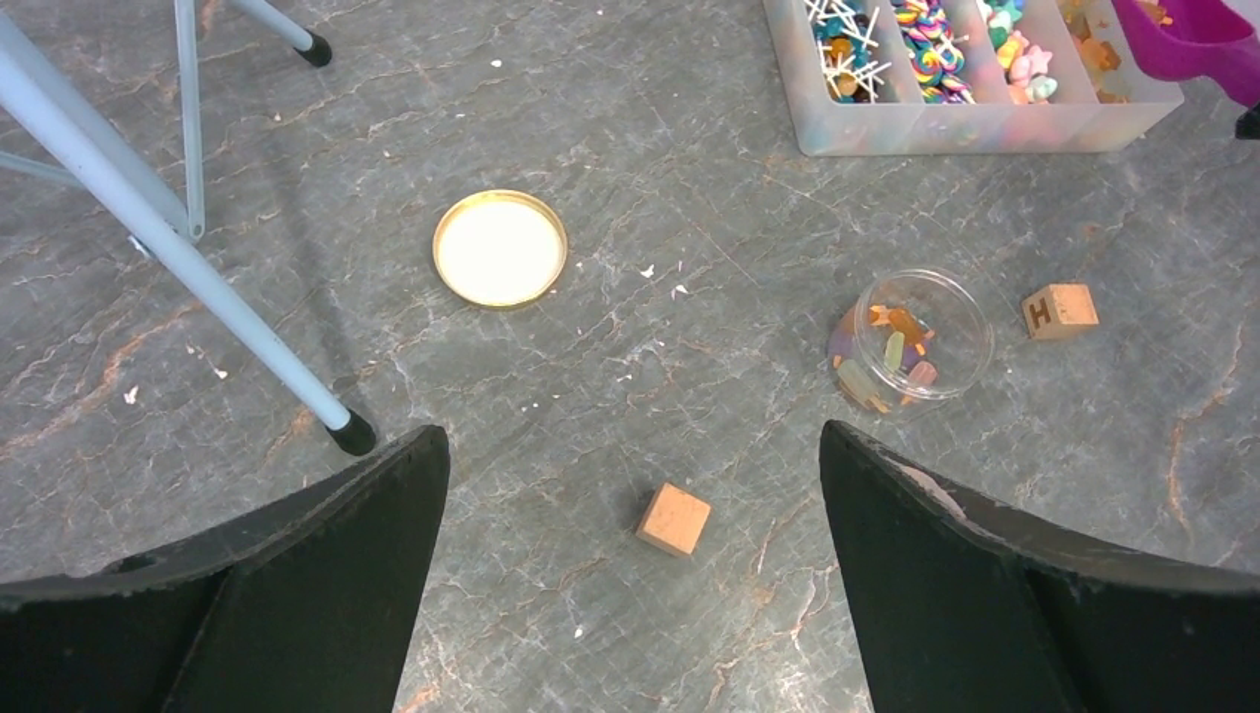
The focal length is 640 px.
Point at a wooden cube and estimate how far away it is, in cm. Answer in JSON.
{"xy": [673, 520], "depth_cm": 35.1}
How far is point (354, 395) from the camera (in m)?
0.382
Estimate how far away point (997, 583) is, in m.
0.075
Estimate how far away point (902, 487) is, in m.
0.102
